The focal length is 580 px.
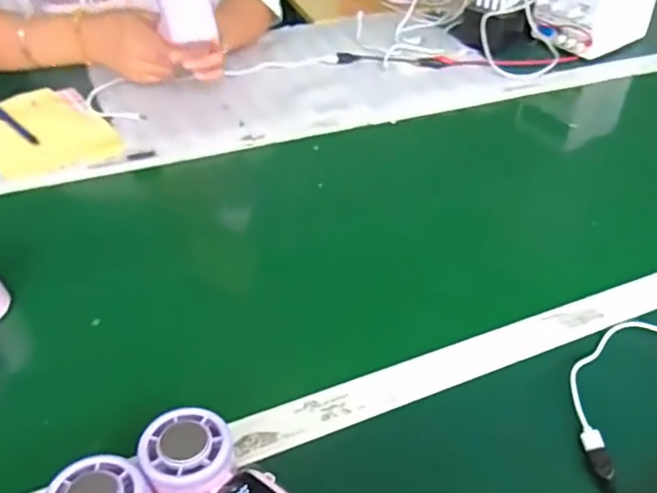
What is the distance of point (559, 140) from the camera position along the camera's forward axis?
1.060m

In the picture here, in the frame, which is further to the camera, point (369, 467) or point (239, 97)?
point (239, 97)

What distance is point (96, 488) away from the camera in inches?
14.18

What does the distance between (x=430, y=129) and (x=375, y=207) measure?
138mm

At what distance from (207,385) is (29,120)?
1.300 ft

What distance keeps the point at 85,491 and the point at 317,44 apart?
0.805 metres

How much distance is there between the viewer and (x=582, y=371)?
1.485 ft

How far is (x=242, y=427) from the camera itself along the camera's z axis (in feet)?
1.485

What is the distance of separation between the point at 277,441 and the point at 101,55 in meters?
0.628

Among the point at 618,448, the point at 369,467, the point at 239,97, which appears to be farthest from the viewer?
the point at 239,97

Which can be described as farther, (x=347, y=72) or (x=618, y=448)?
(x=347, y=72)

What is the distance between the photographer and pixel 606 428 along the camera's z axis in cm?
41.9

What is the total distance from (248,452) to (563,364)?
26.5 centimetres

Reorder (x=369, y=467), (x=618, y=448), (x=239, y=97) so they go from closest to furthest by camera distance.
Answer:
(x=618, y=448) → (x=369, y=467) → (x=239, y=97)

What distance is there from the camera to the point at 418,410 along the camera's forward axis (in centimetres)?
45.9

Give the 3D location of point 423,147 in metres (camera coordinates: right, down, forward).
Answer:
(0.148, -0.140, 0.880)

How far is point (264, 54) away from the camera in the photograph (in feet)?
3.203

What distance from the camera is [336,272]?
35.34 inches

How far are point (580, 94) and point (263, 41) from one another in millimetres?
523

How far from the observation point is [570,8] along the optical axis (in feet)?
3.086

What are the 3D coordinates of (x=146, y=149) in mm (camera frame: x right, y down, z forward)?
(-202, -103, 766)

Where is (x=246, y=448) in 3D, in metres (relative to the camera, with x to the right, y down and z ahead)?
(-0.060, 0.155, 0.439)
